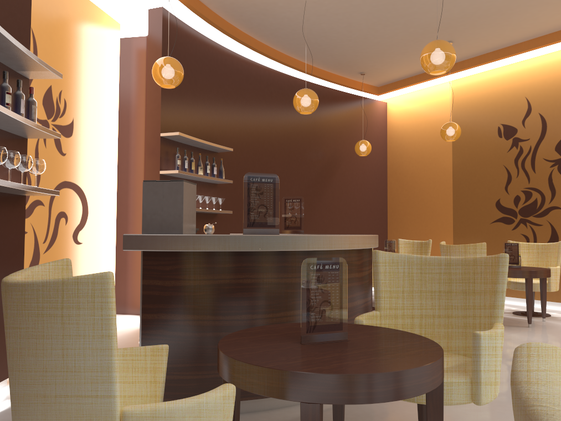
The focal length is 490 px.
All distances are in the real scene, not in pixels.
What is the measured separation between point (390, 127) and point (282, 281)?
754 cm

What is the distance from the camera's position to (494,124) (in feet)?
26.9

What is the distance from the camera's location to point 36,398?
1239mm

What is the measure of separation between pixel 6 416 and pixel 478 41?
24.4 ft

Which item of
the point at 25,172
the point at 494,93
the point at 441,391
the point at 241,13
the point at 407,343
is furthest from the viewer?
the point at 494,93

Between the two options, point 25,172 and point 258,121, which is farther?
point 258,121

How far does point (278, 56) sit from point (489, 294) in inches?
241

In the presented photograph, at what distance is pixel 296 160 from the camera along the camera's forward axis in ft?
27.7

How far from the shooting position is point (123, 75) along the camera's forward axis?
6.78 meters

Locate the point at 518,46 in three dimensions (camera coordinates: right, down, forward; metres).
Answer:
(3.61, -2.48, 7.44)

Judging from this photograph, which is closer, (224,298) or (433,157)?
(224,298)

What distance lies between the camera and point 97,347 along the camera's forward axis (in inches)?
46.6

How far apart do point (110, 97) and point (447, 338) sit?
5036 mm

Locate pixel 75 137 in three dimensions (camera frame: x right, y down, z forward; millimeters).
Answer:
(-2269, -812, 5439)

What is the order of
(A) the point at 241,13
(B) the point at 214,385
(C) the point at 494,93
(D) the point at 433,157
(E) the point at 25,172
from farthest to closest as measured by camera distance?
(D) the point at 433,157 > (C) the point at 494,93 > (A) the point at 241,13 > (E) the point at 25,172 > (B) the point at 214,385

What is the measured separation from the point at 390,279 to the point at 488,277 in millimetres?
525

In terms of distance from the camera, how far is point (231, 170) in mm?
7194

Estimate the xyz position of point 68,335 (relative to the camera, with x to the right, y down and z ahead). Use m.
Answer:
(-0.51, 0.30, 1.19)

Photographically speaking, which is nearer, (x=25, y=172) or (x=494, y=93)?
(x=25, y=172)

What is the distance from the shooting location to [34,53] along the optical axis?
4.81m

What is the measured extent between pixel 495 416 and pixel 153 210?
2.45 meters

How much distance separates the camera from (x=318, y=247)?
3213 millimetres

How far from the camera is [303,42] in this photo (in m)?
7.45
